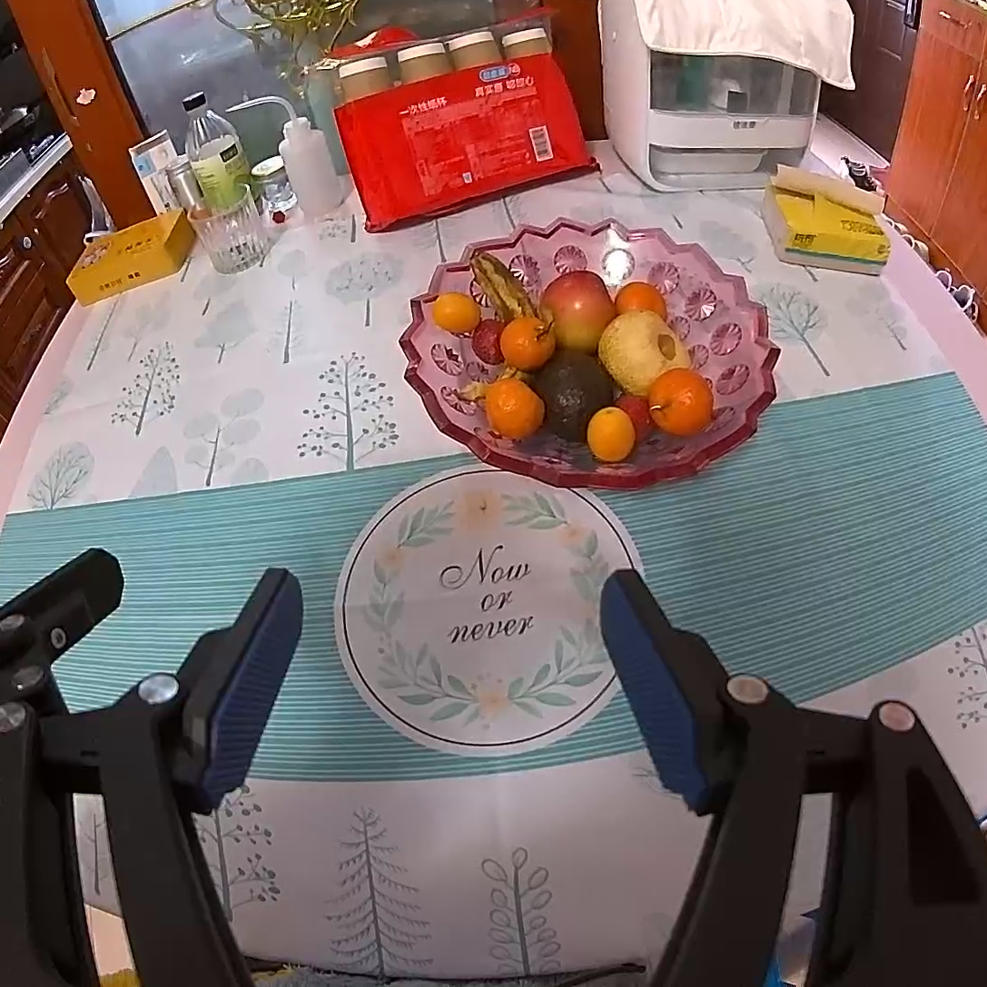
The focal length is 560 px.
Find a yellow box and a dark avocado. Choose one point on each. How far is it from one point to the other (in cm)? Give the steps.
Yellow box: pixel (148, 251), depth: about 62.3 cm
Dark avocado: pixel (572, 386), depth: about 37.1 cm
Offset in the image plane: about 52.2 cm
Depth offset = 62.3 - 37.1 = 25.2 cm
Straight-line distance = sqrt(offset in the image plane^2 + depth offset^2) = sqrt(52.2^2 + 25.2^2) = 58.0 cm
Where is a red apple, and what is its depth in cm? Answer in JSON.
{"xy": [582, 308], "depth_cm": 41.0}
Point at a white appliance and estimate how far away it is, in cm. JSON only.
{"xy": [718, 54], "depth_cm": 41.8}
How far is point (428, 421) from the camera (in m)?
0.441
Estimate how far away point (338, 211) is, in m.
0.670
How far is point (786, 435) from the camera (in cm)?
38.1
